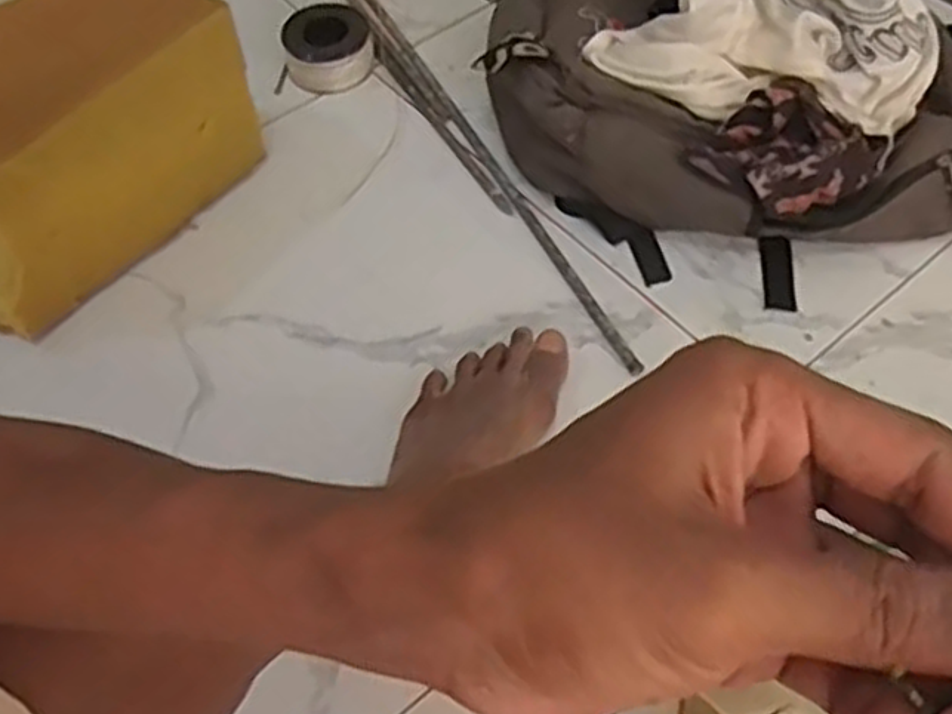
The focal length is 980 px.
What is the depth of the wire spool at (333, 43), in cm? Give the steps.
Endpoints: (282, 47), (374, 47)
True size ~ 9.0 cm
Apparent size = 374 - 282 = 92 px
Depth = focal length * true size / apparent size = 980 * 9.0 / 92 = 95.9 cm
